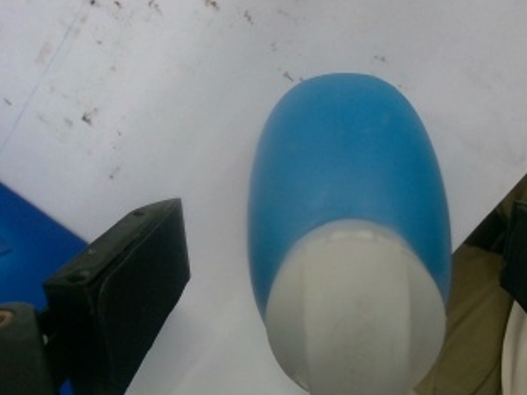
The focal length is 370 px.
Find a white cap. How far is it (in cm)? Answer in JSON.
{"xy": [355, 319], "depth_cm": 5.7}
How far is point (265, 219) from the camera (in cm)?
8.3
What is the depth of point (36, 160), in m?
0.262
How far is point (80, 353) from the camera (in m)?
0.064
